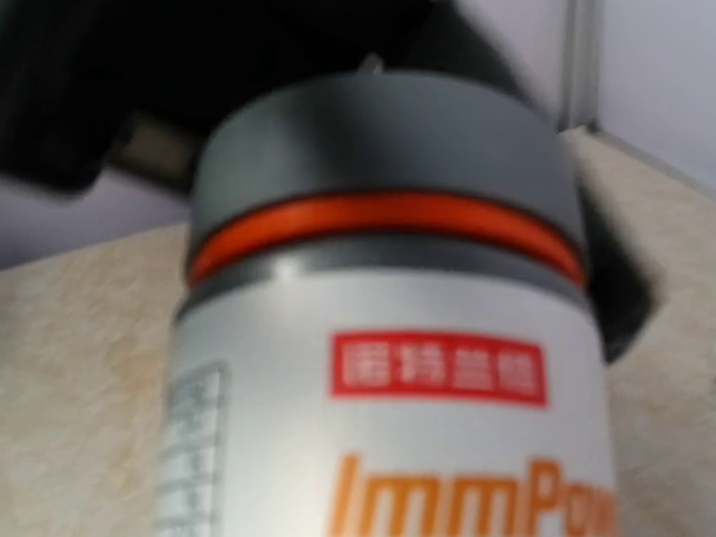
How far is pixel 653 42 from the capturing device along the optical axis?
767 millimetres

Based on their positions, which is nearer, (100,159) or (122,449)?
(100,159)

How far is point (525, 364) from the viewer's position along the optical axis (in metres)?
0.061

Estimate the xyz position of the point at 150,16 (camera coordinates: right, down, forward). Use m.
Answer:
(-0.035, -0.042, 0.117)

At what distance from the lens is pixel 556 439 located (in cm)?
6.0

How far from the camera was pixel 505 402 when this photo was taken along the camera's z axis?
0.059 m

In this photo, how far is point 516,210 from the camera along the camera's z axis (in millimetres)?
69

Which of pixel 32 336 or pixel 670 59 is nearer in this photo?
pixel 32 336

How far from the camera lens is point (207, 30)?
0.409ft

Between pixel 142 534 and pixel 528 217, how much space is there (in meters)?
0.375

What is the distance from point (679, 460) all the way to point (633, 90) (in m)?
0.551

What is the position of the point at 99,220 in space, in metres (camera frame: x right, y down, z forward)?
(-0.268, -0.050, 0.734)

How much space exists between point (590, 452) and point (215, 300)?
0.124ft

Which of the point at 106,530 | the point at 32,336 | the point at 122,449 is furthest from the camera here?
the point at 32,336

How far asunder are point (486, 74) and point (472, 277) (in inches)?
3.29

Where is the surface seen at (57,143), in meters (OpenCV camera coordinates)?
(-0.049, -0.020, 0.113)

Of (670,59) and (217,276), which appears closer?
(217,276)

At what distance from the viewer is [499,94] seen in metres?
0.075

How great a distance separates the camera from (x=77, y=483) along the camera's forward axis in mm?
419

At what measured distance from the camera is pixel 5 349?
548 mm

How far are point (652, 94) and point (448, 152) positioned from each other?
81.7 centimetres

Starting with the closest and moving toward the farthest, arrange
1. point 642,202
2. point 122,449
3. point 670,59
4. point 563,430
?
point 563,430 → point 122,449 → point 642,202 → point 670,59
